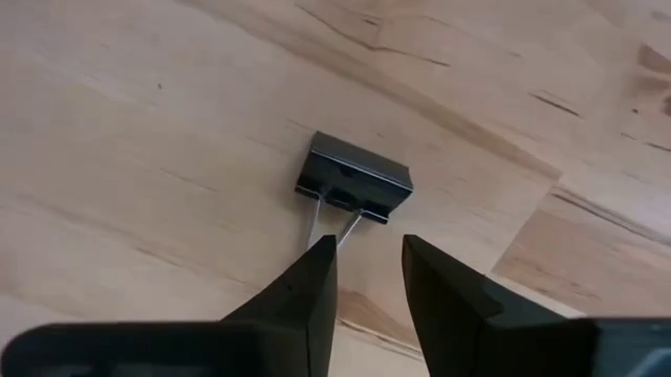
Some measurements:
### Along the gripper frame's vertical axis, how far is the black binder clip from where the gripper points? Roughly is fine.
up: 2 centimetres

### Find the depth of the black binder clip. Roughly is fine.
10 centimetres

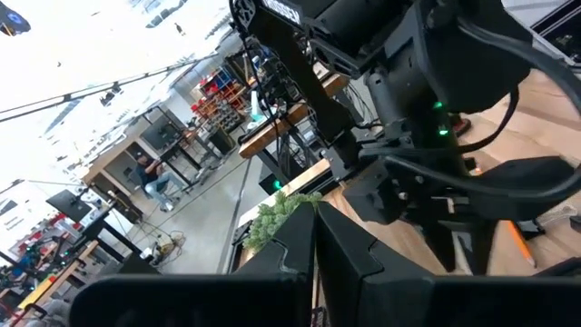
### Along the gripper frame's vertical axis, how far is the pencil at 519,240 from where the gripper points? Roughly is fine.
down: 13 centimetres

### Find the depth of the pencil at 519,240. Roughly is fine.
32 centimetres

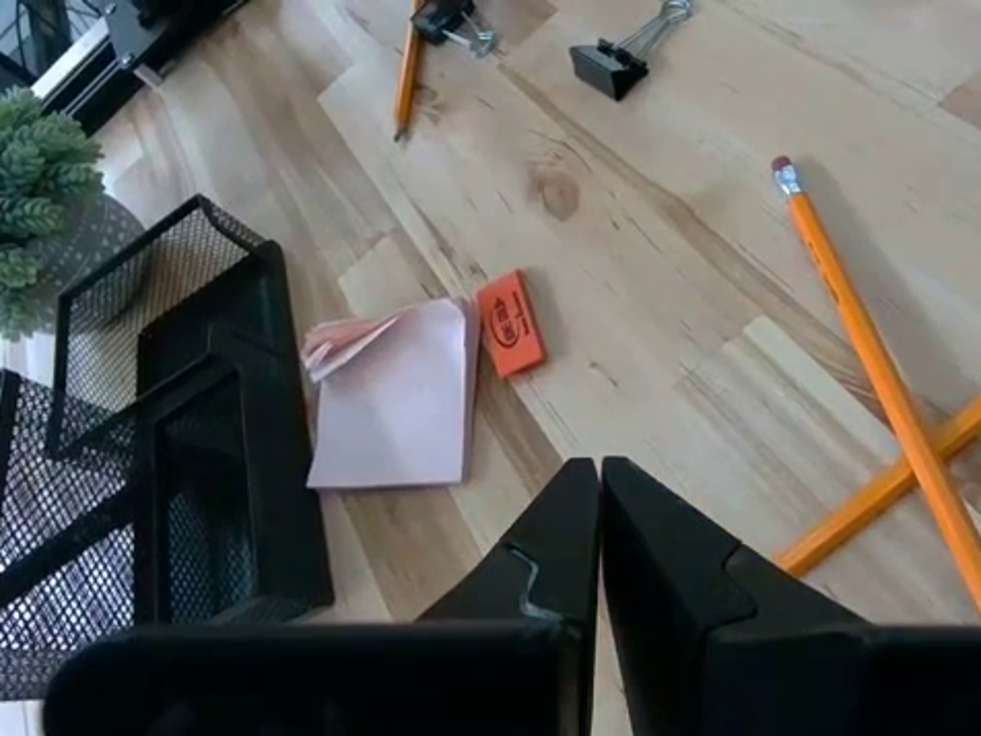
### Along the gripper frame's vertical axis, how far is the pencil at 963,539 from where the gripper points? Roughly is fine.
down: 4 centimetres

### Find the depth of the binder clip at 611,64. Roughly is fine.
30 centimetres

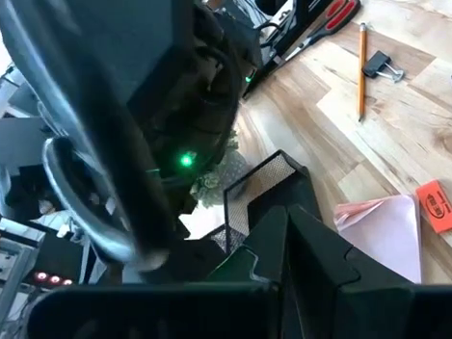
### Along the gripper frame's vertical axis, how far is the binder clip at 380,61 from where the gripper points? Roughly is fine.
up: 5 centimetres

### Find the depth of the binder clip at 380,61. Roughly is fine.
40 centimetres

